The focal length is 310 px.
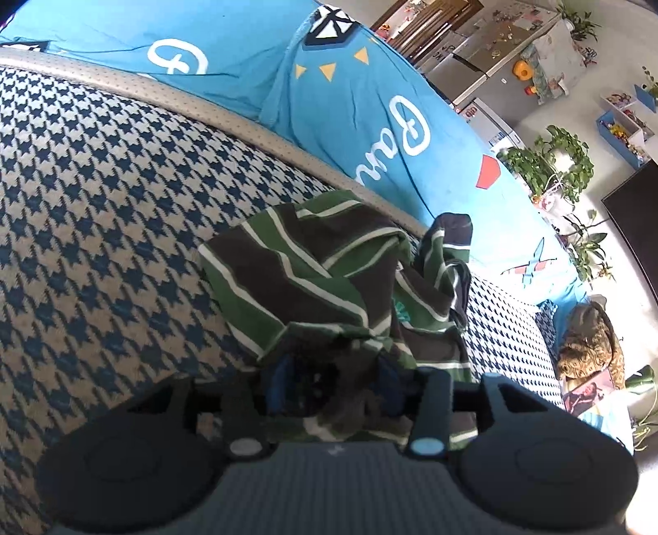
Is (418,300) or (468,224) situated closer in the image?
(418,300)

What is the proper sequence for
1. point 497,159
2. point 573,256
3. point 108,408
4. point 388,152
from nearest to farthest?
point 108,408 < point 388,152 < point 497,159 < point 573,256

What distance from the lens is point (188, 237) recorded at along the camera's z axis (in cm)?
21.1

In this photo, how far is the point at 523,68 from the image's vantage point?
157.8 centimetres

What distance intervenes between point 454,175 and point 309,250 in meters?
0.298

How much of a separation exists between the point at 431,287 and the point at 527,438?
0.242 m

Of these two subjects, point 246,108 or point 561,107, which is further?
point 561,107

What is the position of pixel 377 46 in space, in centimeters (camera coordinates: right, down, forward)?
(5.7, -27.5, 30.7)

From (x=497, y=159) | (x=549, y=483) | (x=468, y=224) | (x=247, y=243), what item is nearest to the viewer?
(x=549, y=483)

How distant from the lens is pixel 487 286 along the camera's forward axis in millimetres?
547

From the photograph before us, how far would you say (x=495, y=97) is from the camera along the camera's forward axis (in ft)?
6.050

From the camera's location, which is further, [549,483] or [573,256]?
[573,256]

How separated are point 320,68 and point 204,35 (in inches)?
5.51

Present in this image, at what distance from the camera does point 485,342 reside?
424 millimetres

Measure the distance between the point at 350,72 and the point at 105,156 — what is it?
10.95 inches

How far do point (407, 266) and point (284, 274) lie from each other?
123 millimetres

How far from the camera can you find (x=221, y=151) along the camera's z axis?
28.0 centimetres

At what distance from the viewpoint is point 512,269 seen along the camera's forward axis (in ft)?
1.986

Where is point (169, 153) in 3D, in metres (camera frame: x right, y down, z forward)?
(-0.142, -0.104, 0.237)

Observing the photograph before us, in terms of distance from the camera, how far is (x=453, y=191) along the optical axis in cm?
44.9

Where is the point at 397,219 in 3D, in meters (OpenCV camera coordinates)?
(0.096, -0.068, 0.425)

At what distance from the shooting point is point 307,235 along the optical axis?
0.889 feet

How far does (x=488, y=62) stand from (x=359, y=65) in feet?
7.251
